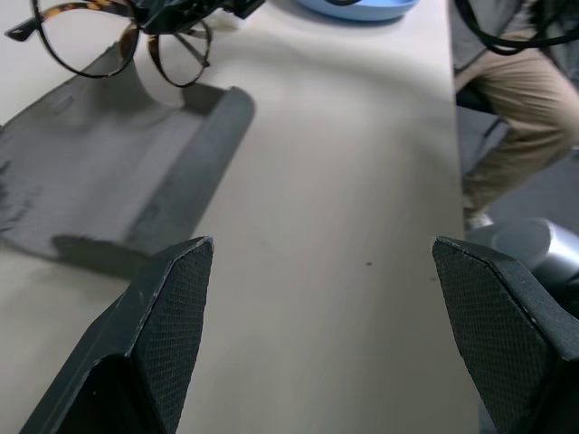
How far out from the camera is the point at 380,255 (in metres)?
0.21

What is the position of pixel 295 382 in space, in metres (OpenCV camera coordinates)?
(0.003, 0.075, 0.161)

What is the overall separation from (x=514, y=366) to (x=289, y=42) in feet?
1.28

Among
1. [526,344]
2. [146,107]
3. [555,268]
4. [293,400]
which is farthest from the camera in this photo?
[555,268]

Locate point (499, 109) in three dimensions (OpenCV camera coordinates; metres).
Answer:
(0.590, -0.306, 0.987)

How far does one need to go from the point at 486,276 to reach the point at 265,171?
19.2cm

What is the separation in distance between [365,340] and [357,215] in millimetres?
84

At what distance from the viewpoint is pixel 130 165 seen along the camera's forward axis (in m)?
0.24

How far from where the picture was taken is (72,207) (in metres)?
0.21

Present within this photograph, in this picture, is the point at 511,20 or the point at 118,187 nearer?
the point at 118,187

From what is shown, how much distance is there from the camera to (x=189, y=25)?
9.45 inches

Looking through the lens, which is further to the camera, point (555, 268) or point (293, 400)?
point (555, 268)

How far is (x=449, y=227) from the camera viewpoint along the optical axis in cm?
23.5

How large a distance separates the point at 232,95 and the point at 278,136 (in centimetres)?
4.8

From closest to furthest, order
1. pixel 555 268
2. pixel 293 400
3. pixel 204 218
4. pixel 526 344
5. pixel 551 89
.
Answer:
1. pixel 526 344
2. pixel 293 400
3. pixel 204 218
4. pixel 555 268
5. pixel 551 89

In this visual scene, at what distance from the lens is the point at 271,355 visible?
0.550ft

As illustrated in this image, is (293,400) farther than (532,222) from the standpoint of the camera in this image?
No

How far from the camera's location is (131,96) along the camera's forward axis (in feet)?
0.86

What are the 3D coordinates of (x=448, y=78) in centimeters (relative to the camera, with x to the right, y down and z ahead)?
(17.0, -15.1, 37.8)

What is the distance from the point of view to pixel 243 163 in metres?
0.26

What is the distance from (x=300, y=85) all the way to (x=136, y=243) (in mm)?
227

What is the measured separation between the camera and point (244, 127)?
246 millimetres

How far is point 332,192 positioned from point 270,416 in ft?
0.47
